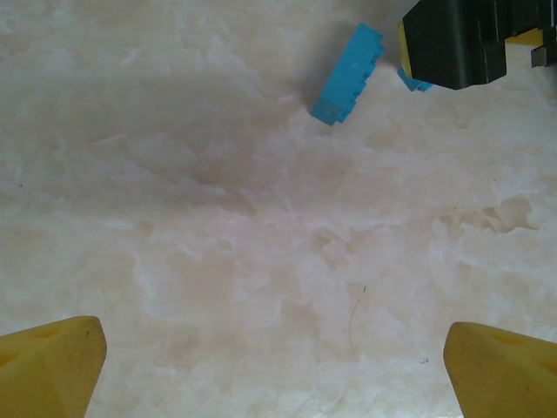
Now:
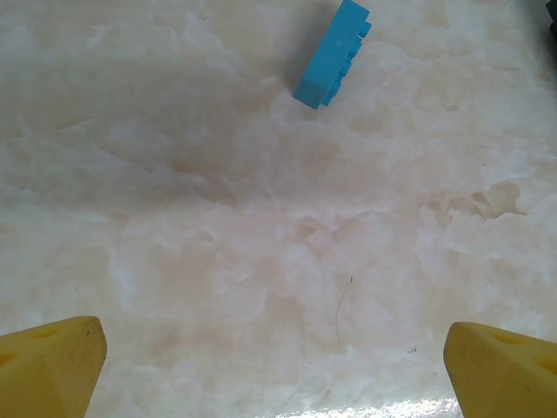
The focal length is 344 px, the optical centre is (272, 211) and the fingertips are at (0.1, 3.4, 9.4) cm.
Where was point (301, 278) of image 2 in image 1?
[316, 287]
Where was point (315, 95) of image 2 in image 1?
[331, 112]
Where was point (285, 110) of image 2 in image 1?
[302, 126]
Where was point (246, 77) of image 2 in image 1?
[266, 95]
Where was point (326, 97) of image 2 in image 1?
[342, 115]
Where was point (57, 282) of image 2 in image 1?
[85, 285]
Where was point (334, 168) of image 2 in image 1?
[348, 182]
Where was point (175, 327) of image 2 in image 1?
[194, 331]
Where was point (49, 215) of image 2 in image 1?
[80, 222]
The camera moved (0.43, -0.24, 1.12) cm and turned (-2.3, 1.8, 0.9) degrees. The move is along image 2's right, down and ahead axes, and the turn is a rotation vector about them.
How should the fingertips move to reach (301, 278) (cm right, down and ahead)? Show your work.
Match in image 1: (316, 287)
Lens distortion: small
With the camera's turn undone = (316, 287) rotated by (2.3, -1.8, -0.9) degrees = (306, 272)
Disparity in y = 272 − 278 = -6 px, too small to triangulate
Depth by eye ≈ 22.9 cm
Right of the camera = (x − centre x) × depth / focal length = (301 − 272) × 22.9 / 344 = 1.9 cm
Down from the camera = (y − centre y) × depth / focal length = (278 − 211) × 22.9 / 344 = 4.5 cm
Offset = (right, down, depth) − fingertips = (1.9, 4.5, 22.9) − (0.1, 3.4, 9.4) = (1.8, 1.1, 13.5) cm
Would the fingertips close on that exact spot? no
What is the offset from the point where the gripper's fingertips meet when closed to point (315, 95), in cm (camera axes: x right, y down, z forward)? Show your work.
Match in image 1: (331, 112)
Lens distortion: small
With the camera's turn undone = (331, 112) rotated by (2.3, -1.8, -0.9) degrees = (319, 97)
Disparity in x = 319 − 315 = 4 px, too small to triangulate
Depth by eye ≈ 22.3 cm
Right of the camera = (x − centre x) × depth / focal length = (315 − 272) × 22.3 / 344 = 2.8 cm
Down from the camera = (y − centre y) × depth / focal length = (95 − 211) × 22.3 / 344 = -7.5 cm
Offset = (right, down, depth) − fingertips = (2.8, -7.5, 22.3) − (0.1, 3.4, 9.4) = (2.7, -10.9, 12.9) cm
Would the fingertips close on that exact spot? no
